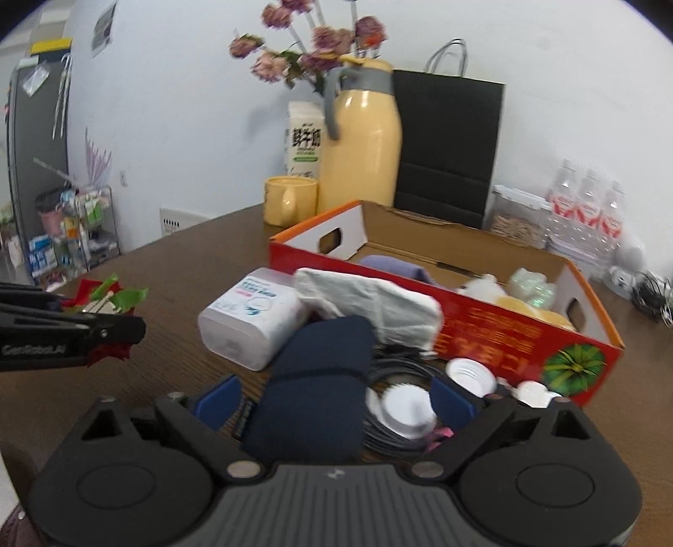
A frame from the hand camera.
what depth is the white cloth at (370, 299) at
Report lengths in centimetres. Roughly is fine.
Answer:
I'd estimate 22 cm.
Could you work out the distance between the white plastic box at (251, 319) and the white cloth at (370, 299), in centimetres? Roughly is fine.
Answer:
Close to 9 cm.
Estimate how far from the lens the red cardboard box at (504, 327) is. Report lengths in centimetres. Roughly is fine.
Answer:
21 cm, roughly.
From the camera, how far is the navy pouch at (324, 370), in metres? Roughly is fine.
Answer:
The navy pouch at (324, 370) sits about 0.18 m away.
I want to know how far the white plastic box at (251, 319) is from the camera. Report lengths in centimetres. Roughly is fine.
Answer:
Somewhere near 22 cm.
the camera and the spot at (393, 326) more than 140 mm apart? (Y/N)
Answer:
Y
